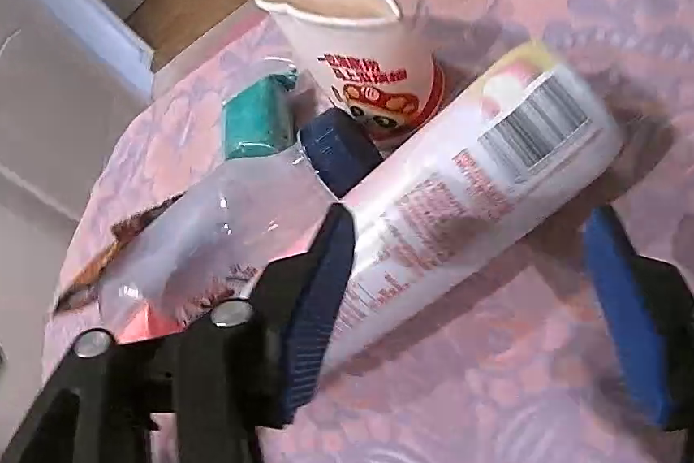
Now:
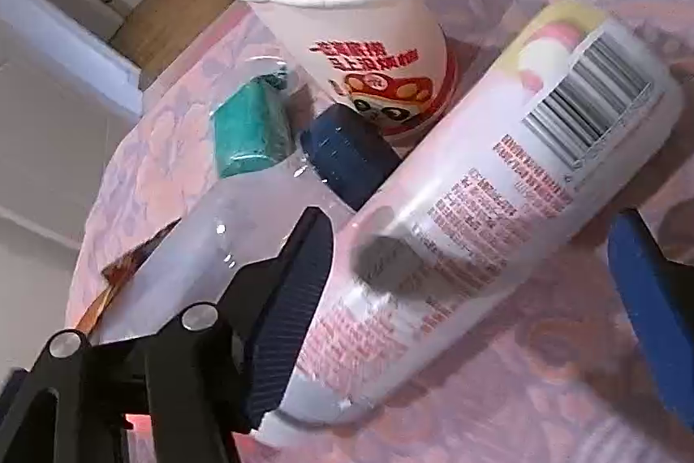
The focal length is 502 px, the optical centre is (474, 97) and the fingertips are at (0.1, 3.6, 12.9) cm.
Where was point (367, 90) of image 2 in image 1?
[362, 99]
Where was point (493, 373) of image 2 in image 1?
[438, 353]
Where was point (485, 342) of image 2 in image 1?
[435, 325]
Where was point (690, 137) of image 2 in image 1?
[634, 170]
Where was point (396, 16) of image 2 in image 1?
[391, 41]
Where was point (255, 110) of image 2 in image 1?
[264, 105]
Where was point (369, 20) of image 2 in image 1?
[369, 41]
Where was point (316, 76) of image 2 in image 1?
[321, 82]
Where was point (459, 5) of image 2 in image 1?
[453, 33]
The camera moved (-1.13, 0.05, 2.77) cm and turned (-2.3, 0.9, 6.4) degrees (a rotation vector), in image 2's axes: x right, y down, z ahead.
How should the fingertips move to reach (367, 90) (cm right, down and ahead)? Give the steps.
Same point in image 1: (362, 99)
Lens distortion: small
Corrected for the turn = (362, 99) rotated by (2.3, -0.9, -6.4) degrees = (353, 92)
Parallax in x = 353 - 367 = -14 px
Pixels from centre = 353 - 474 = -121 px
Depth = (focal length × move right - pixels from centre × move ahead) / parallax = (502 × (-1.13) - (-121) × 2.77) / (-14) = (-567.26 - (-335.17)) / (-14) = -232.09 / (-14) = 16.6 cm
Right of the camera = (x - centre x) × depth / focal length = (367 - 474) × 16.6 / 502 = -3.5 cm
Down from the camera = (y - centre y) × depth / focal length = (90 - 97) × 16.6 / 502 = -0.2 cm
Offset = (right, down, depth) - fingertips = (-3.5, -0.2, 16.6) - (0.1, 3.6, 12.9) = (-3.6, -3.8, 3.7) cm
Would closing now pinch that exact spot? no
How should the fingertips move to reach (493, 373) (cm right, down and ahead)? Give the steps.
Same point in image 1: (438, 353)
Lens distortion: noticeable, but triangulation still works here
Corrected for the turn = (438, 353) rotated by (2.3, -0.9, -6.4) degrees = (458, 331)
Parallax in y = 331 - 373 = -42 px
Pixels from centre = 331 - 97 = 234 px
Depth = (focal length × move down - pixels from centre × move ahead) / parallax = (502 × 0.05 - 234 × 2.77) / (-42) = (25.1 - 648.18) / (-42) = -623.08 / (-42) = 14.8 cm
Right of the camera ≈ 0.6 cm
Down from the camera ≈ 9.1 cm
Offset = (right, down, depth) - fingertips = (0.6, 9.1, 14.8) - (0.1, 3.6, 12.9) = (0.5, 5.5, 1.9) cm
Would closing now pinch that exact spot? no
